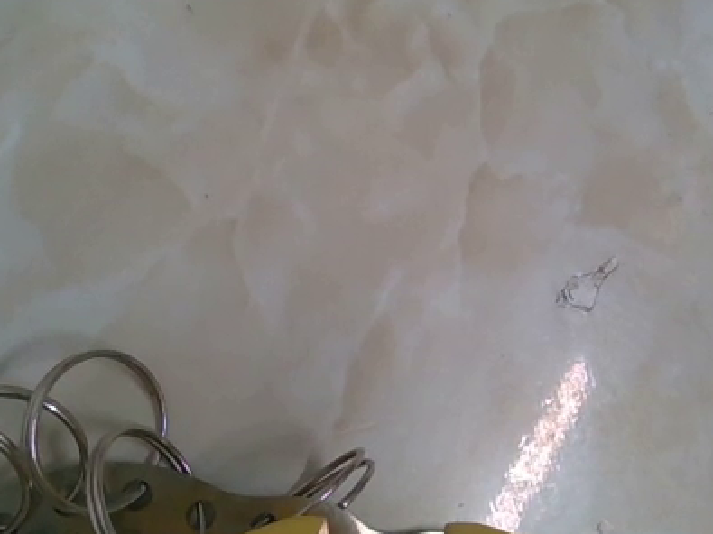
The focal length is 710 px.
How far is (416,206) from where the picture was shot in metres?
0.13

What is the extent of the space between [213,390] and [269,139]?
0.142 ft

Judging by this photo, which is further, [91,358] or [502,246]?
[502,246]

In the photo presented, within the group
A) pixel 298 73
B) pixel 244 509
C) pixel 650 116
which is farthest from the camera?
pixel 650 116

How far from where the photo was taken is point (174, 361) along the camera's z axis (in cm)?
11.0

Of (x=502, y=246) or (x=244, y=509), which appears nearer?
(x=244, y=509)

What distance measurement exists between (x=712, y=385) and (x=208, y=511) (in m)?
0.10

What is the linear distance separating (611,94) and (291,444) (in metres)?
0.10

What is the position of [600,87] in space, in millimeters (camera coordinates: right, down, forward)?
(51, -37, 147)

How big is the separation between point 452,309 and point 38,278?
0.07m

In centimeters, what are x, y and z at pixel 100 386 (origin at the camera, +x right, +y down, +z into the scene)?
(-3.8, 1.8, 10.6)

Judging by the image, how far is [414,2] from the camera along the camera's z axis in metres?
0.14

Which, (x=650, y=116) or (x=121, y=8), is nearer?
(x=121, y=8)

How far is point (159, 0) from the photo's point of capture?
12.2cm

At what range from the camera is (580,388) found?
13.1 cm

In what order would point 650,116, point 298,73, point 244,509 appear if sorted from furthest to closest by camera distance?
point 650,116
point 298,73
point 244,509

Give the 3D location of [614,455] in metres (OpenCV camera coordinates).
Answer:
(0.049, 0.035, 0.130)

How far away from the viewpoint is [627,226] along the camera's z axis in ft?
0.47

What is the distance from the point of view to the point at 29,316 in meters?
0.11

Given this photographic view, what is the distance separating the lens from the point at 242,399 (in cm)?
11.2

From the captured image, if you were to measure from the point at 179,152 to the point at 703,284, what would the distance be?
10.7 cm

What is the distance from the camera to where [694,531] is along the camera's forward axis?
132mm
